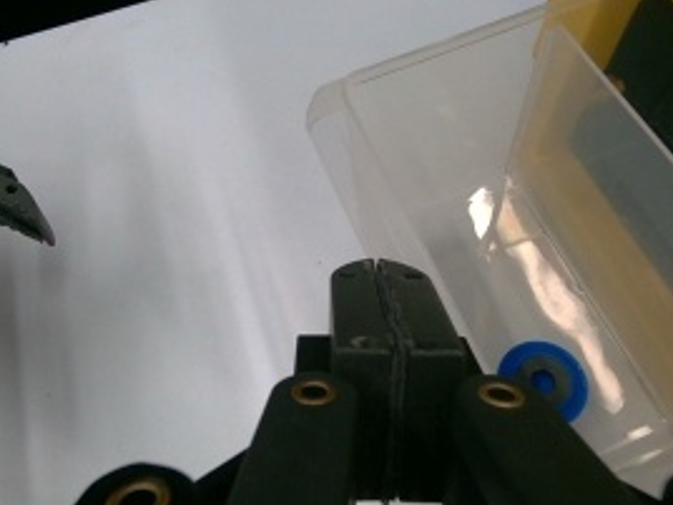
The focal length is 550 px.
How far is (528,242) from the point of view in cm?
24.0

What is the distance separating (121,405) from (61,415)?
25mm

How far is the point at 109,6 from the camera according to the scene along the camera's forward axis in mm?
355

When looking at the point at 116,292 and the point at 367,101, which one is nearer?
the point at 367,101

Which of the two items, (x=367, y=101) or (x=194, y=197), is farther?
(x=194, y=197)

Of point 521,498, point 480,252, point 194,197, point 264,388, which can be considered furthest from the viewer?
point 194,197

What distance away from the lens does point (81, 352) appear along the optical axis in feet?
0.753

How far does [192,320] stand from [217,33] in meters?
0.177

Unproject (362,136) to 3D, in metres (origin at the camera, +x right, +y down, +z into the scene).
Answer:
(0.006, -0.027, 0.130)

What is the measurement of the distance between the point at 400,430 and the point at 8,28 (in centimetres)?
39.9

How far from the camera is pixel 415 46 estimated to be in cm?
30.2

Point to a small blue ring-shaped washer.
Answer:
(543, 380)

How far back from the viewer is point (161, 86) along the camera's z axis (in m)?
0.300

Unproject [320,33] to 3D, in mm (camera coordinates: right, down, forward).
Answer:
(-9, -124, 312)

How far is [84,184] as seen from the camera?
272mm

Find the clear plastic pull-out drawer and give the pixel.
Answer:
(593,227)

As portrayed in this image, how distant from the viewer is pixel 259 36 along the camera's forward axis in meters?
0.314

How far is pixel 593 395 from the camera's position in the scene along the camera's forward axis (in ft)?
0.684

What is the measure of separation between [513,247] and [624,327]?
5.4cm
